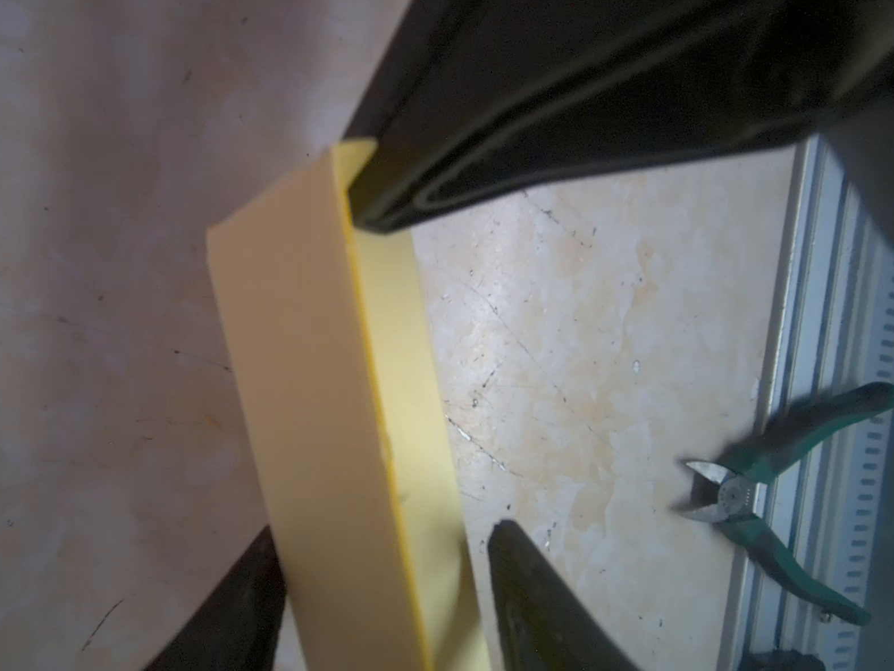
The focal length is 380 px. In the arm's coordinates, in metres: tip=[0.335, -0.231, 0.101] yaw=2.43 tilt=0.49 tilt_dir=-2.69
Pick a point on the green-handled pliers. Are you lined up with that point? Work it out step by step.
Green-handled pliers: at (756, 461)
Spot straight below the gripper: (388, 548)
Error right in the picture ≈ 0.253 m
Error up in the picture ≈ -0.031 m (measured parallel to the ground, though from here the point appears above the landing spot)
Picture right, in the arm's axes = (cos(yaw), sin(yaw)) = (cos(2.43), sin(2.43)) = (-0.757, 0.653)
Picture up, in the arm's axes = (-sin(yaw), cos(yaw)) = (-0.653, -0.757)
Move = error right × picture right + error up × picture up = 0.253 × (-0.757, 0.653) + (-0.031) × (-0.653, -0.757) = (-0.171, 0.189) m
Goal = tip + move = (0.335, -0.231) + (-0.171, 0.189) = (0.164, -0.042) m
Length of the move = √((-0.171)² + 0.189²) = 0.255 m
Lined up (within 0.02 m)? 0.255 ≥ 0.02, so no
